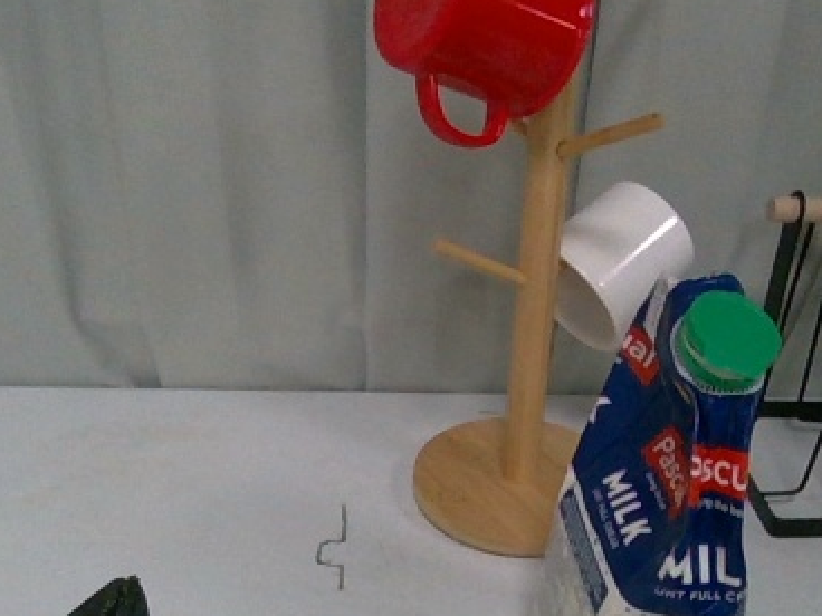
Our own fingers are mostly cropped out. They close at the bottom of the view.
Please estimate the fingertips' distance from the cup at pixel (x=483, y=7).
30.3 cm
